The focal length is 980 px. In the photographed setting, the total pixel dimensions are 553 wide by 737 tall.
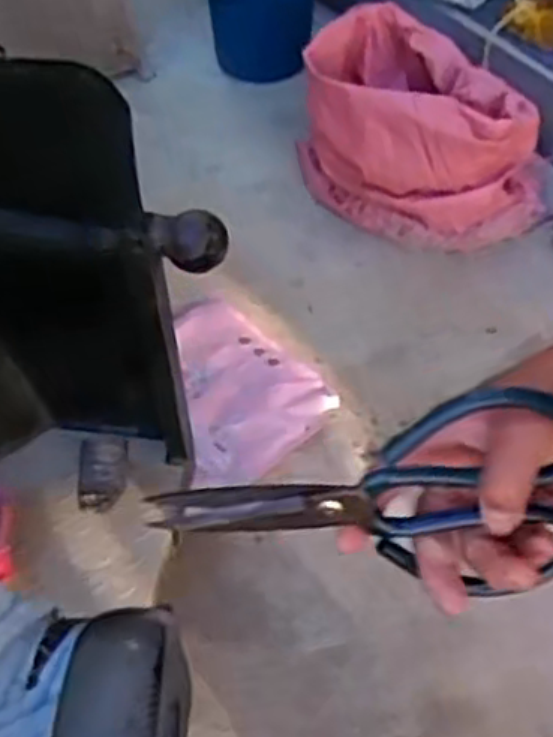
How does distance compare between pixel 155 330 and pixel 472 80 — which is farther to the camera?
pixel 472 80

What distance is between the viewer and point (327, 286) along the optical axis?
1713 millimetres

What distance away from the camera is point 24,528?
1099mm

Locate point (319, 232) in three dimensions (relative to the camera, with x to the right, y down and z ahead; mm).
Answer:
(77, -241, 1758)

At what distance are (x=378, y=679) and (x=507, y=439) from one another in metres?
0.913

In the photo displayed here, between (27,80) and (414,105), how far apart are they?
2.837 feet

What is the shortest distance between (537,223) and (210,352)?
2.051ft

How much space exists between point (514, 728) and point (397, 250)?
0.859 meters

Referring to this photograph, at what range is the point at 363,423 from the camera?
1.510 meters

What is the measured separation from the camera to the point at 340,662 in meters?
1.282

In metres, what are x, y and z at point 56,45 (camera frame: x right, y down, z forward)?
(-0.459, -0.671, 2.048)

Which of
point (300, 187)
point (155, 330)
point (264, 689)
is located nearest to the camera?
point (155, 330)

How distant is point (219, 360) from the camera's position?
1.581 m

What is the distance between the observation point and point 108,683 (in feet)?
1.459

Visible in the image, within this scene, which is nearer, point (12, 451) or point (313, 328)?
point (12, 451)

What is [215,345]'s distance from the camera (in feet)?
5.243

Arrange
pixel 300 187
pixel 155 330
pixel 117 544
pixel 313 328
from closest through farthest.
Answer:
pixel 155 330 → pixel 117 544 → pixel 313 328 → pixel 300 187

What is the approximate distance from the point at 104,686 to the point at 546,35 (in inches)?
67.30

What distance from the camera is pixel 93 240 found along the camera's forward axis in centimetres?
91.1

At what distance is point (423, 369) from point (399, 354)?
72 millimetres

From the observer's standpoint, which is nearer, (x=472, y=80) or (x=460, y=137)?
(x=460, y=137)

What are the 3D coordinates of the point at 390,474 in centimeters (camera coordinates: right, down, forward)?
(5.2, 4.8, 44.5)

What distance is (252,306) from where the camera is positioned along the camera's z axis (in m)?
1.645
